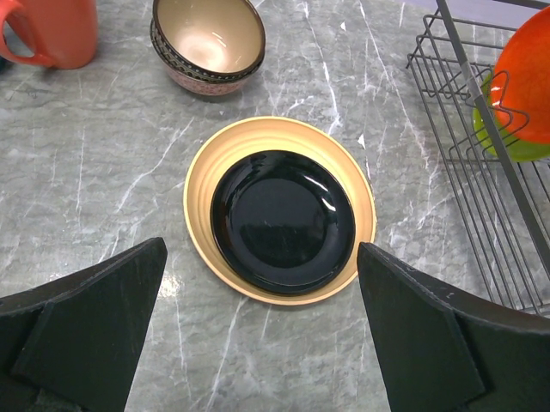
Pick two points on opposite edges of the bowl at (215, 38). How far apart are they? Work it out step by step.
Real size ≈ 10.8 cm
Edges: (159, 41), (265, 41)
Size in the image = 265 − 159 = 106 px
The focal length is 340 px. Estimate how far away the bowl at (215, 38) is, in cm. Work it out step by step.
Depth = focal length × real size / size in the image = 340 × 10.8 / 106 = 34.6 cm
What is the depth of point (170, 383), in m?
0.278
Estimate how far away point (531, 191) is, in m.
0.487
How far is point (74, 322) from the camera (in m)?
0.083
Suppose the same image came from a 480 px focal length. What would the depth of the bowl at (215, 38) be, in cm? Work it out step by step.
Depth = focal length × real size / size in the image = 480 × 10.8 / 106 = 48.9 cm
